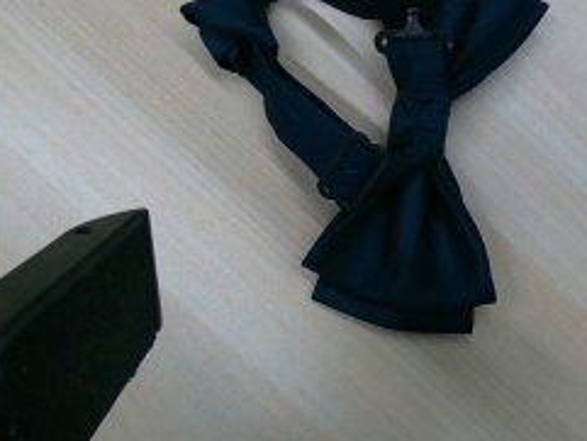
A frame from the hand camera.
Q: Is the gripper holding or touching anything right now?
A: Nothing that I can see.
Q: Range to the surface at [132, 164] in mm?
A: about 175mm
Q: what is distance between the light wooden table @ [32, 86] and the surface at [481, 198]
[mm]
A: about 147mm
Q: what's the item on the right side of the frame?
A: It's a navy bow tie with an adjustable neck strap.
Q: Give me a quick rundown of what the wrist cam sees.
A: A dark navy bow tie with an adjustable strap lies on a pale wood-grain surface. A dark gripper finger comes in from the lower left, with a clear gap between it and the tie.
